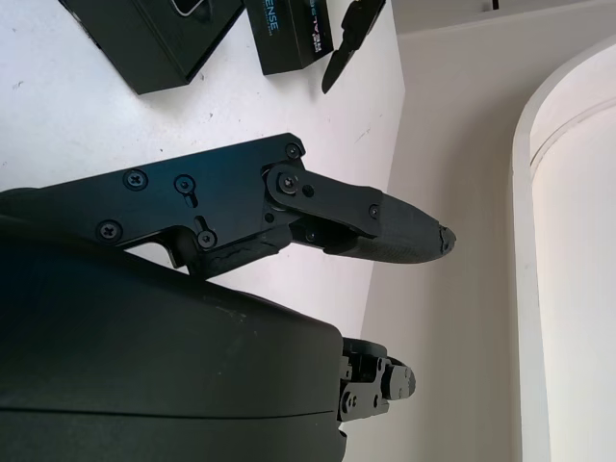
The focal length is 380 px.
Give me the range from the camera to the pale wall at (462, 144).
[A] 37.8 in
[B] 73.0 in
[A] 37.8 in
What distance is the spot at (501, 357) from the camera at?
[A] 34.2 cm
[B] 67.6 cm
[B] 67.6 cm
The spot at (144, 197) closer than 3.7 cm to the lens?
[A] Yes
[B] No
[B] No
